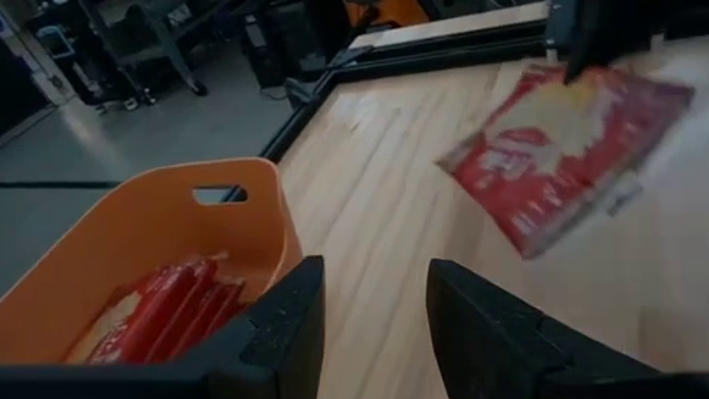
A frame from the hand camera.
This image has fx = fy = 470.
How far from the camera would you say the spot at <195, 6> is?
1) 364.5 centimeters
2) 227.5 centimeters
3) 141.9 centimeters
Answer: 1
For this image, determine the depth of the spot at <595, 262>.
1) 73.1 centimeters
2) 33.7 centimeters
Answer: 2
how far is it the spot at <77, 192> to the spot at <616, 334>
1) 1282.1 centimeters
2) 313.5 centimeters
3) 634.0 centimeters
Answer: 2
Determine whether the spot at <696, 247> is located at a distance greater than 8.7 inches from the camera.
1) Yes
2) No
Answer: 1
